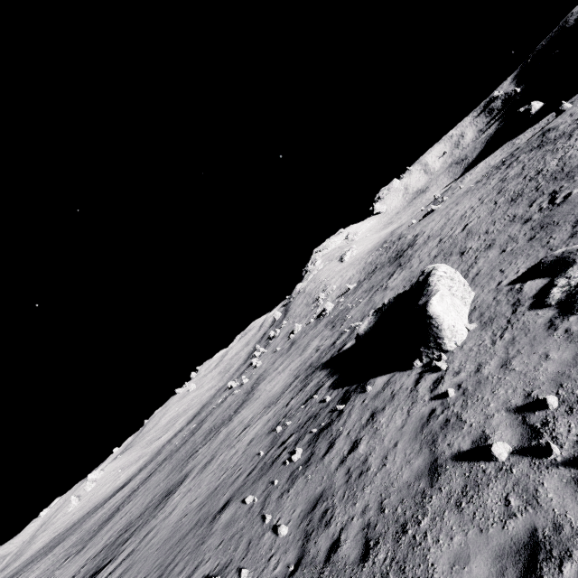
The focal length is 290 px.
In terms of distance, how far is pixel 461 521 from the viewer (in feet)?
16.8

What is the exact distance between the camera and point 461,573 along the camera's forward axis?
14.7ft

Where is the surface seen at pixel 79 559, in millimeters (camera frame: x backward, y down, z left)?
(-25875, 24217, 18800)

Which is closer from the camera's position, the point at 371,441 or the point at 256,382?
the point at 371,441

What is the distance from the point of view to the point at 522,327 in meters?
8.45

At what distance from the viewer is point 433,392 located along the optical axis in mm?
8922

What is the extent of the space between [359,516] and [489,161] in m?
75.3

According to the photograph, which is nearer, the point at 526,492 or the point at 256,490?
the point at 526,492

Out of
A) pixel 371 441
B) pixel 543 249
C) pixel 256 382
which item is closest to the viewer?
pixel 371 441

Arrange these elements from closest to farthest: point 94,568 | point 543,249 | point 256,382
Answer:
1. point 543,249
2. point 94,568
3. point 256,382

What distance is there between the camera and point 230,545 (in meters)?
9.96

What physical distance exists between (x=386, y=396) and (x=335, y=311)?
33.3 meters

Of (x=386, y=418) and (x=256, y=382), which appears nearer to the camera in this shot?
(x=386, y=418)

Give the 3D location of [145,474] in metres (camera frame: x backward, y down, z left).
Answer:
(-42.47, 27.27, 21.04)

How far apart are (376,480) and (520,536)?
3.67m

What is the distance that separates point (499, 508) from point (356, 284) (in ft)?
161

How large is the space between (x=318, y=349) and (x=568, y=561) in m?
26.2

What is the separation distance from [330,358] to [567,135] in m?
29.0

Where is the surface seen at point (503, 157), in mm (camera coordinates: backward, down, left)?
(-51250, -23303, -38037)

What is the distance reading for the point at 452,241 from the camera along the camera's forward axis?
2556 cm

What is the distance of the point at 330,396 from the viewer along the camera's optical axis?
15617mm

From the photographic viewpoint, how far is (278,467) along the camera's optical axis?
495 inches

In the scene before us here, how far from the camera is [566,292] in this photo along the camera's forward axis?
8180mm
